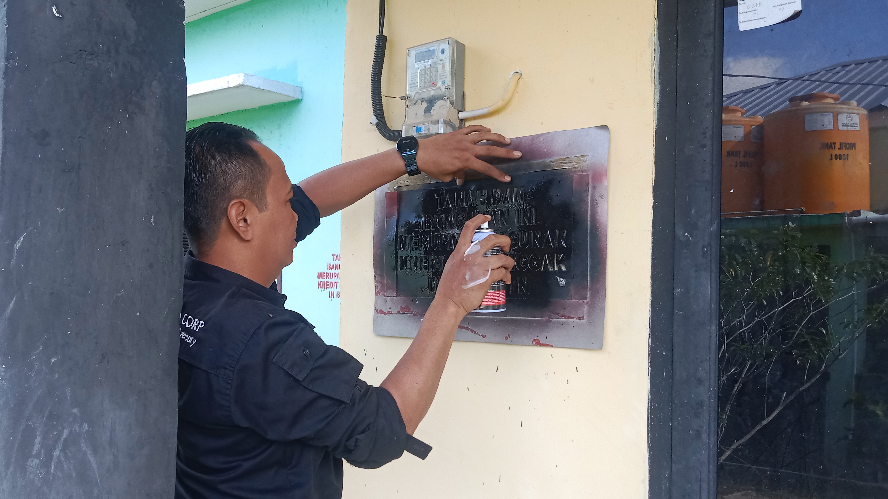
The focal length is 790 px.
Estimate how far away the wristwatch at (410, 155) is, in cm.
157.0
